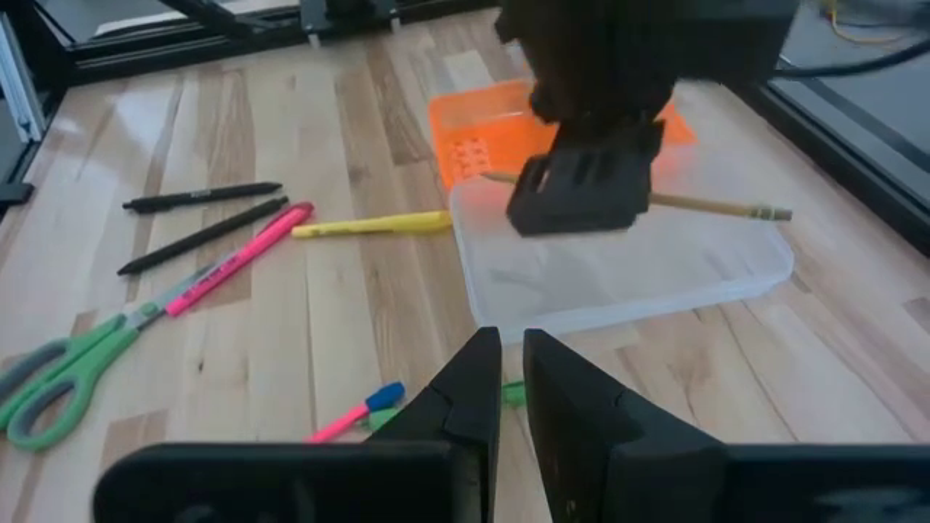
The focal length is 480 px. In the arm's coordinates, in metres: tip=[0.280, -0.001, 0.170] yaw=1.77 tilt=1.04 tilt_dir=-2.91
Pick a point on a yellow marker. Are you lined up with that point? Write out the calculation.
Yellow marker: pixel (422, 223)
Going straight down, the gripper lands at: (503, 517)
Error right in the image ≈ -0.057 m
Error up in the image ≈ 0.216 m
Image right, in the arm's axes = (cos(yaw), sin(yaw)) = (cos(1.77), sin(1.77)) = (-0.198, 0.980)
Image up, in the arm's axes = (-sin(yaw), cos(yaw)) = (-0.980, -0.198)
Move = error right × image right + error up × image up = -0.057 × (-0.198, 0.980) + 0.216 × (-0.980, -0.198) = (-0.200, -0.099) m
Goal = tip + move = (0.280, -0.001) + (-0.200, -0.099) = (0.080, -0.100) m
Distance to move = √((-0.200)² + (-0.099)²) = 0.223 m
Lined up (within 0.02 m)? 0.223 ≥ 0.02, so no
